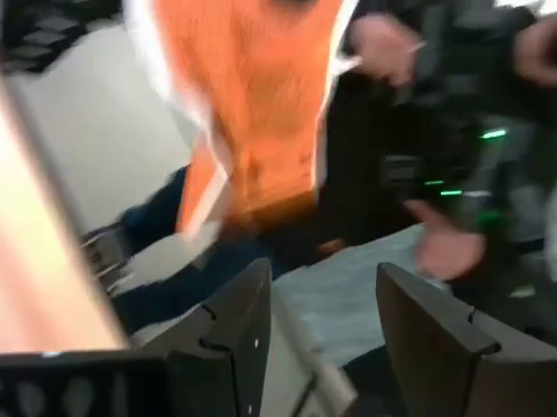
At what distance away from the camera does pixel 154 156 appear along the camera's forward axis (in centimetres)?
204.2

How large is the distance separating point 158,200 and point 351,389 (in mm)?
2066

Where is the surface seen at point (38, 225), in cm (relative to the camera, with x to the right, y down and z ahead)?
(-28.3, 2.0, 45.5)

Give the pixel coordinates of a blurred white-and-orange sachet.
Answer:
(252, 104)

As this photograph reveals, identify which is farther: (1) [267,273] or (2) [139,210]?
(2) [139,210]

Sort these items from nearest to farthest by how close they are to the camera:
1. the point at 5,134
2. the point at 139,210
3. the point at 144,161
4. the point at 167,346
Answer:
the point at 167,346
the point at 5,134
the point at 139,210
the point at 144,161

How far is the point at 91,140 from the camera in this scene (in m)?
1.712

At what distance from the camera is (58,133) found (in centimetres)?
157.6

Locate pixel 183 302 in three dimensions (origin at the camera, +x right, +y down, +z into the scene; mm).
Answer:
(-253, 254, 1019)

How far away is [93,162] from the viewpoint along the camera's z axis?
5.472ft

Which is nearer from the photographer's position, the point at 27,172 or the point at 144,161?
the point at 27,172

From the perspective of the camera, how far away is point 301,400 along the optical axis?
2193mm

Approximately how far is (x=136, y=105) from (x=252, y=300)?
2.237 m

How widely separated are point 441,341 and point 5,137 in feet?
1.808

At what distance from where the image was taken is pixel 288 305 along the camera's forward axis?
250.6 centimetres

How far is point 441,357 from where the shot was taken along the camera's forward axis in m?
0.069

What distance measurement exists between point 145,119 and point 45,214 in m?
1.772

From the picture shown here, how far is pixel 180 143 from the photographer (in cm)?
229.7
